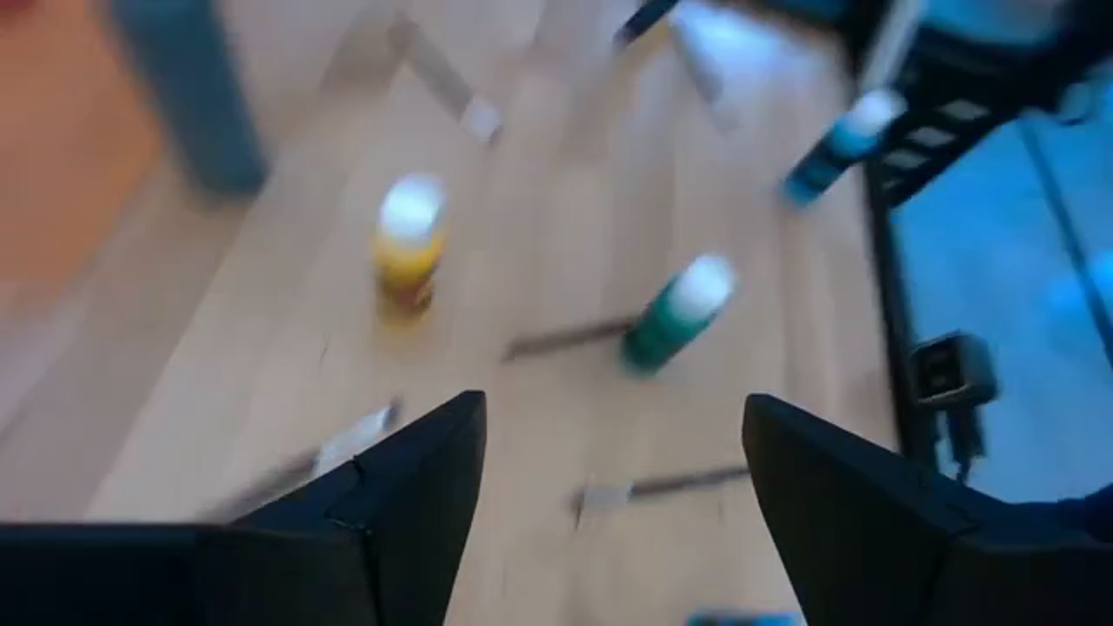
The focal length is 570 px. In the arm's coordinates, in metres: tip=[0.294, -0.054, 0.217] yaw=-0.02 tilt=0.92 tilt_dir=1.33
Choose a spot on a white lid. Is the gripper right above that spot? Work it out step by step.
White lid: pixel (701, 293)
Where the gripper would land: (464, 564)
Offset right in the picture ~ 0.102 m
Offset up in the picture ~ 0.126 m
Picture right, in the arm's axes = (cos(yaw), sin(yaw)) = (cos(-0.02), sin(-0.02)) = (1.000, -0.020)
Picture up, in the arm's axes = (-sin(yaw), cos(yaw)) = (0.020, 1.000)
Move = offset right * picture right + offset up * picture up = 0.102 * (1.000, -0.020) + 0.126 * (0.020, 1.000) = (0.105, 0.124) m
Target = tip + move = (0.294, -0.054) + (0.105, 0.124) = (0.399, 0.070) m
Distance to move = sqrt(0.105**2 + 0.124**2) = 0.162 m
Lined up (within 0.02 m)? 0.162 >= 0.02, so no
